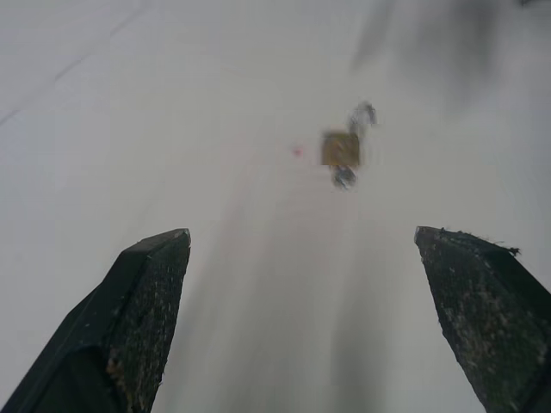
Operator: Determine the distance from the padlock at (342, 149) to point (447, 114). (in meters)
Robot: 0.084m
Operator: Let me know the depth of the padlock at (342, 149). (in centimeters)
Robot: 22.7cm
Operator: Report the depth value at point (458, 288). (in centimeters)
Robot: 8.0cm
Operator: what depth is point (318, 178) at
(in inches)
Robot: 8.5in
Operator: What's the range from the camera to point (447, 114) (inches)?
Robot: 9.5in
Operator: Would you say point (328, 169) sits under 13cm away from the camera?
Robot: no
